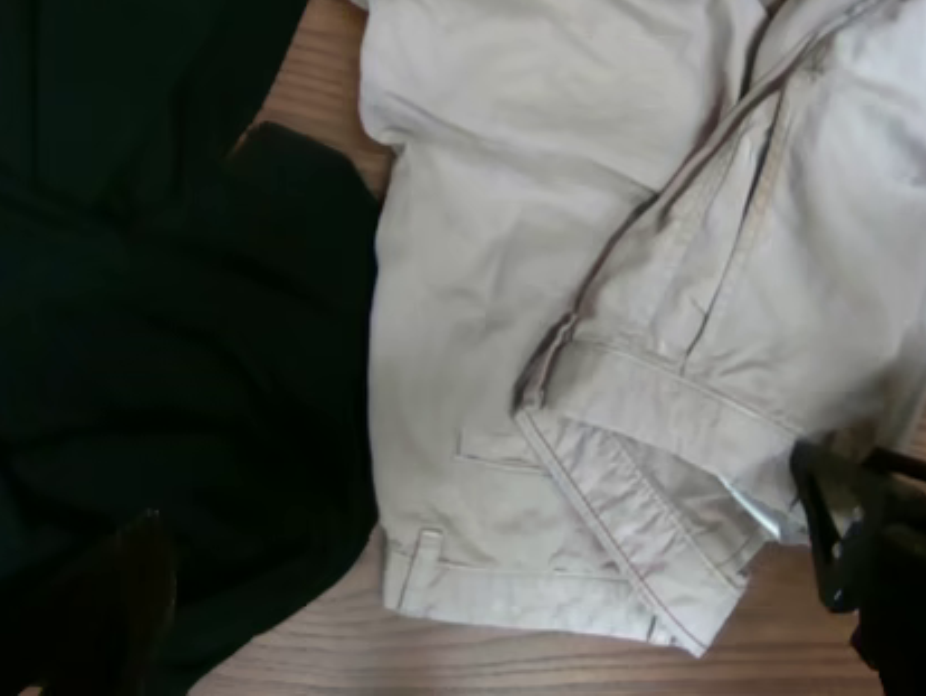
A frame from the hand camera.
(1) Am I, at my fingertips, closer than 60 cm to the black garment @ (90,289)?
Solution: yes
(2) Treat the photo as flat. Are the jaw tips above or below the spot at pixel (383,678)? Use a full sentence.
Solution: The jaw tips appear above the spot at pixel (383,678) in the photo.
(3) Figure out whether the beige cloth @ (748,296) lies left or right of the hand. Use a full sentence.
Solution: To bring the tool in line with the beige cloth @ (748,296), nudge it right.
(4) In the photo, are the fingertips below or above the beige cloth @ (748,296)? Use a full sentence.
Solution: The fingertips appear below the beige cloth @ (748,296) in the photo.
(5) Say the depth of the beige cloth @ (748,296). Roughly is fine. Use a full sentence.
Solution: The distance between the lens and the beige cloth @ (748,296) is 36 cm.
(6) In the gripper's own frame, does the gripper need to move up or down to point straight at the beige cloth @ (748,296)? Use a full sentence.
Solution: For pointing at the beige cloth @ (748,296), the required vertical shift in the gripper's frame is down.
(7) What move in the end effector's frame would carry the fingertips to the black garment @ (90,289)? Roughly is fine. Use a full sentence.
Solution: In the end effector's own frame, reaching the black garment @ (90,289) takes a move of 20 cm left, 7 cm down and 23 cm forward.
